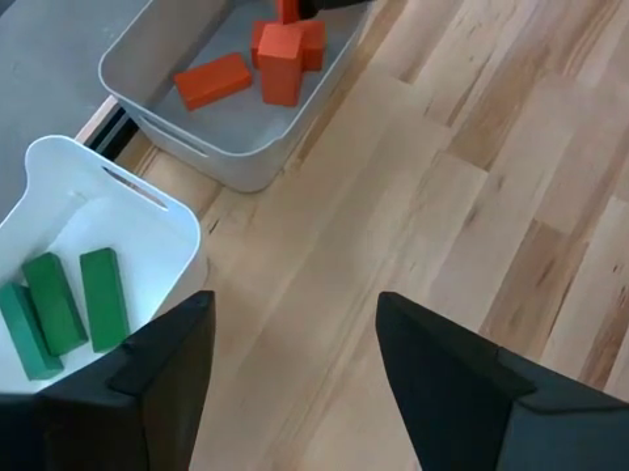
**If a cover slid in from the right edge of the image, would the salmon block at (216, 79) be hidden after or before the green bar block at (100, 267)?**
before

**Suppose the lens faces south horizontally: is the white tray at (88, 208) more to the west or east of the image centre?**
east

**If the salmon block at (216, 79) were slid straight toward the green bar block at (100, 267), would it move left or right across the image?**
left

